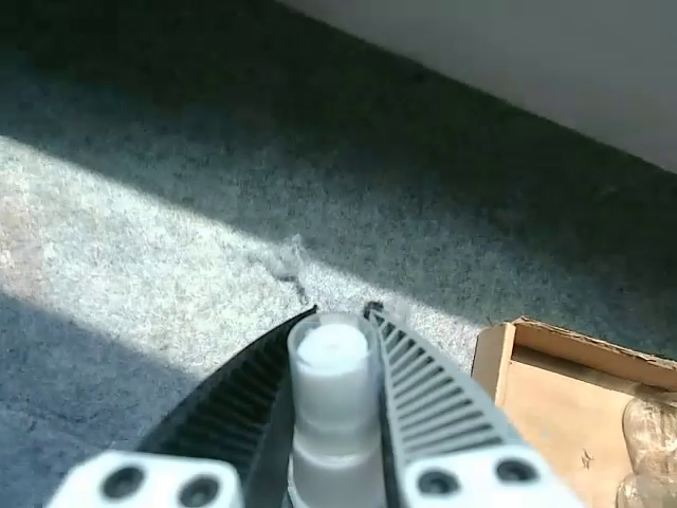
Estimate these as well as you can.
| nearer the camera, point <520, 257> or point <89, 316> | point <89, 316> |
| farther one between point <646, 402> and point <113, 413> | point <646, 402> |
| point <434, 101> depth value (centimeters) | 33.0 |
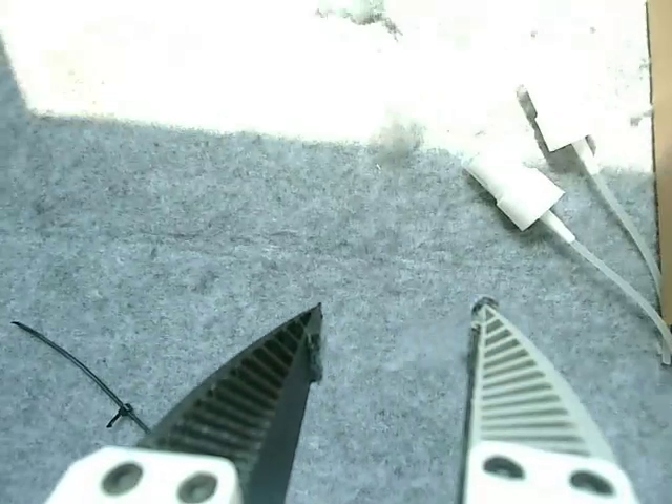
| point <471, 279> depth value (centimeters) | 21.8 |
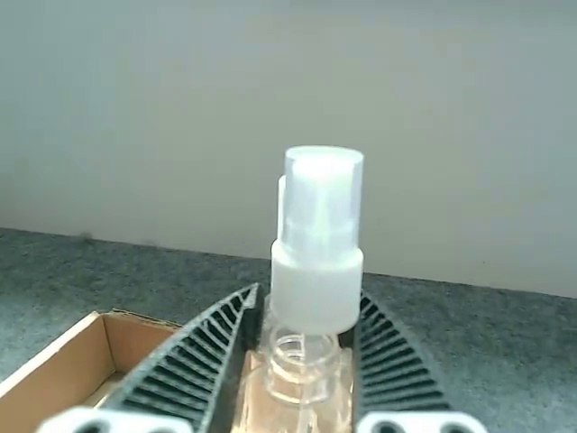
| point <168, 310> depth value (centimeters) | 28.7 |
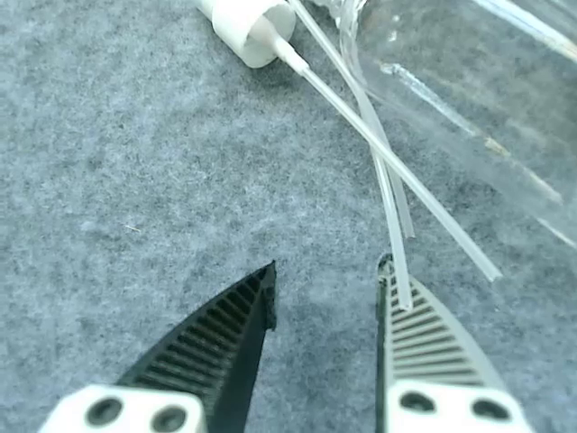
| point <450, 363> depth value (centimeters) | 8.3 |
